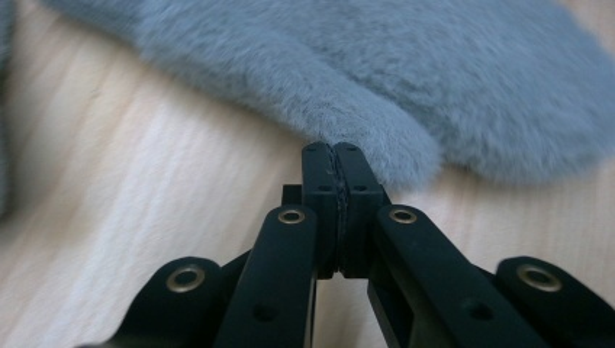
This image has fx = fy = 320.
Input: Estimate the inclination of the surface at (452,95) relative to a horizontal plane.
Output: 6 degrees.
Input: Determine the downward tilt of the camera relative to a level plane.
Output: 69 degrees.
